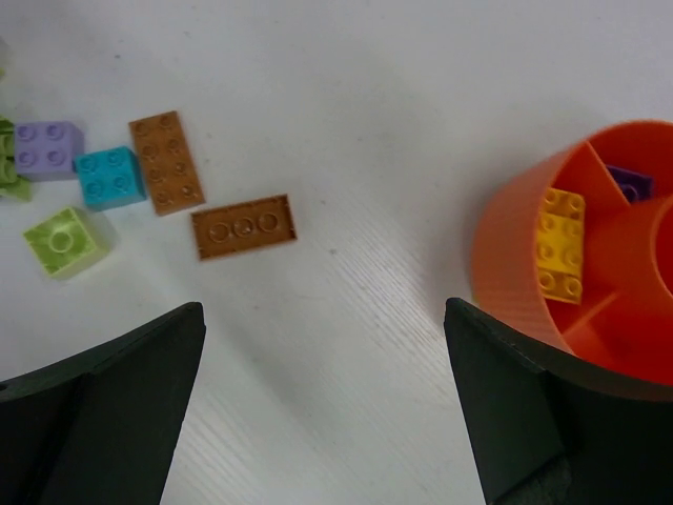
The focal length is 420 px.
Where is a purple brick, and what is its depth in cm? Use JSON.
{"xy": [47, 146], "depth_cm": 24.6}
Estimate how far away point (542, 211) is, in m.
0.23
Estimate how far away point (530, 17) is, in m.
0.33
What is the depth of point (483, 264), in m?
0.26
